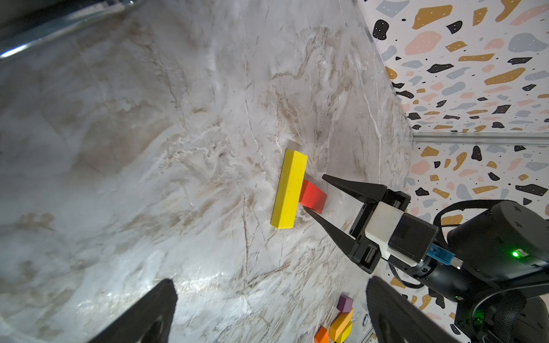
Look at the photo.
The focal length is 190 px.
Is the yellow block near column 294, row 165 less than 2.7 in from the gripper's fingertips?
no

